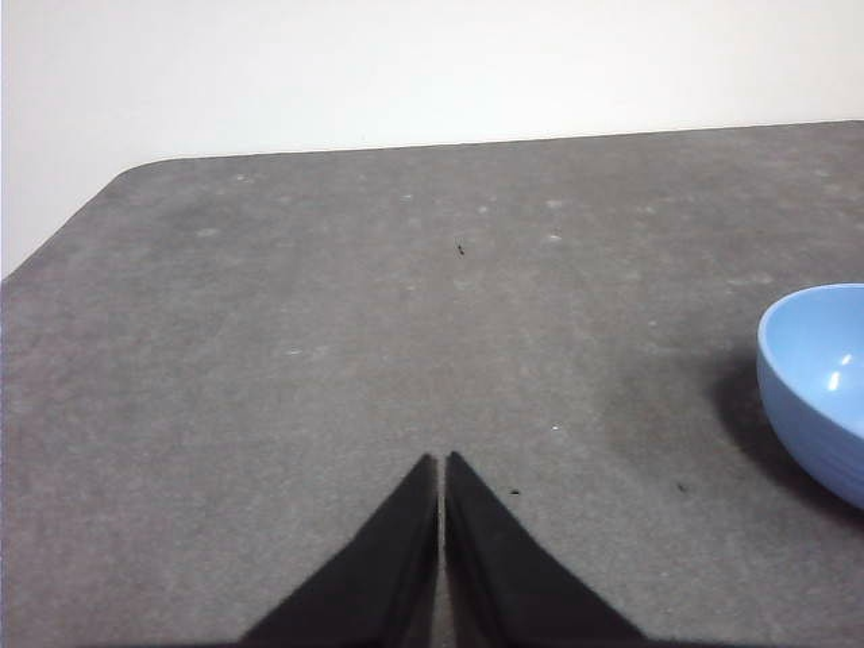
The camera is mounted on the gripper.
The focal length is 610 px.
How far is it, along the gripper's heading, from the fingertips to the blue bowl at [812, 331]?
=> roughly 174 mm
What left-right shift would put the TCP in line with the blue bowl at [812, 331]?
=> right 178 mm
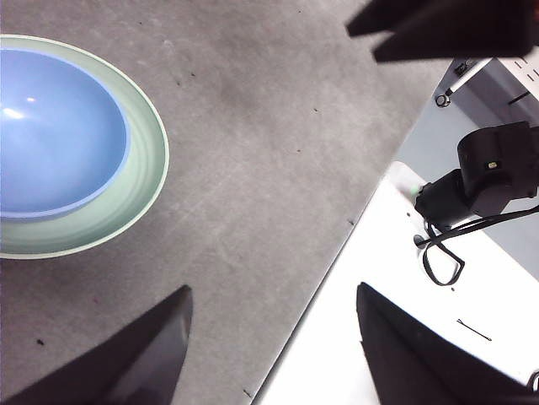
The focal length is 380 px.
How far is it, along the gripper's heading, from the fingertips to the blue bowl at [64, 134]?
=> roughly 203 mm
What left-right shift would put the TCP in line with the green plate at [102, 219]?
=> left 130 mm
